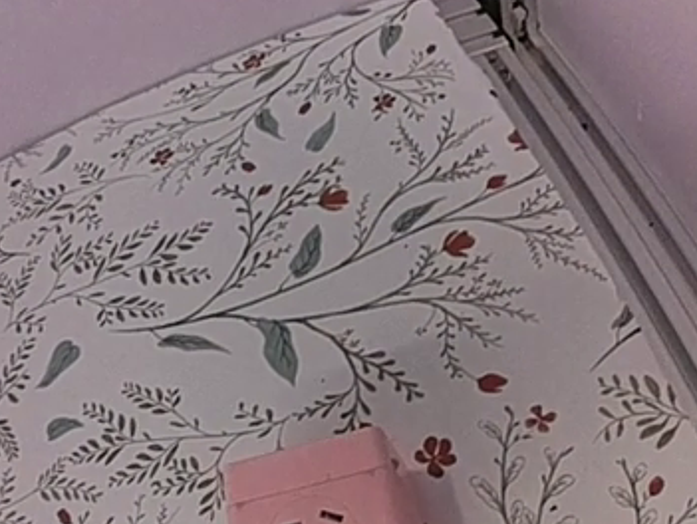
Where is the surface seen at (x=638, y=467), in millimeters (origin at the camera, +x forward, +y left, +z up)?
(243, -114, -82)

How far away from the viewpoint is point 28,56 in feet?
1.352

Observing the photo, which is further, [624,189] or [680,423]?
[624,189]

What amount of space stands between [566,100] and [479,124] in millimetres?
68

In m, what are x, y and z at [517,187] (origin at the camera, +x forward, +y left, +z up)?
(0.335, -0.085, 0.038)

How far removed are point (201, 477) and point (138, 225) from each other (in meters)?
0.163

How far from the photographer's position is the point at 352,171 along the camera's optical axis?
1.206 feet

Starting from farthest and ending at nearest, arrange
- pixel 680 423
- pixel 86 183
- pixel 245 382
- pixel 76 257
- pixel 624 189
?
1. pixel 86 183
2. pixel 76 257
3. pixel 624 189
4. pixel 245 382
5. pixel 680 423

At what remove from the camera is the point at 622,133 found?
381 millimetres

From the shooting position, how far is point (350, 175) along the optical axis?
1.202ft

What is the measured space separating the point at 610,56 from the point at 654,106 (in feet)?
0.158

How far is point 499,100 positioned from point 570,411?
0.623 feet

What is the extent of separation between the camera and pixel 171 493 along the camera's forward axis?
0.287m

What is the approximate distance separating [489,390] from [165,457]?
0.493 ft

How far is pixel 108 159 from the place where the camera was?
428mm

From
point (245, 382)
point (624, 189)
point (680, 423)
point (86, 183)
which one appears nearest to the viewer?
point (680, 423)

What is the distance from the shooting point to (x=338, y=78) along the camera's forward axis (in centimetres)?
41.5

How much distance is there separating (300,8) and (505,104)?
161mm

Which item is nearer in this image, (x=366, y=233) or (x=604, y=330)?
(x=604, y=330)

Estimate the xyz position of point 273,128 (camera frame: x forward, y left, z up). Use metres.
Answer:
(0.404, 0.046, 0.081)

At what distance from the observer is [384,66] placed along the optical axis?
41.3cm

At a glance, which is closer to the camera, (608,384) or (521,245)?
(608,384)

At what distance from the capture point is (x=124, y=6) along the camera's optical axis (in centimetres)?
40.8
